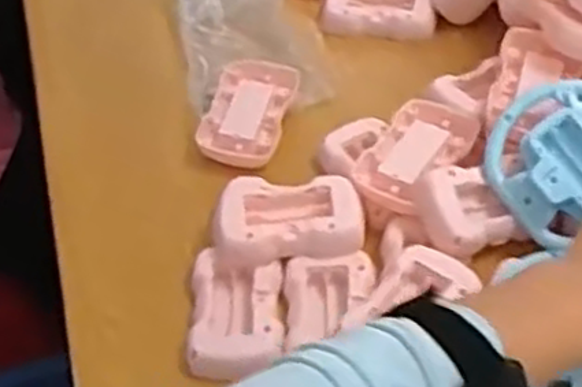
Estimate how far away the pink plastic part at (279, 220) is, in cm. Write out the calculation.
Edge pixels: (212, 223), (364, 221)
Real size ≈ 9.2 cm
Size in pixels = √((364 - 212)² + (223 - 221)²) = 152 px
Focal length ≈ 920 px
Depth = focal length × real size / size in pixels = 920 × 9.2 / 152 = 55.7 cm
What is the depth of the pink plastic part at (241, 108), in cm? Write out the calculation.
Edge pixels: (267, 61), (228, 165)
Real size ≈ 7.8 cm
Size in pixels = √((267 - 228)² + (165 - 61)²) = 111 px
Depth = focal length × real size / size in pixels = 920 × 7.8 / 111 = 64.6 cm
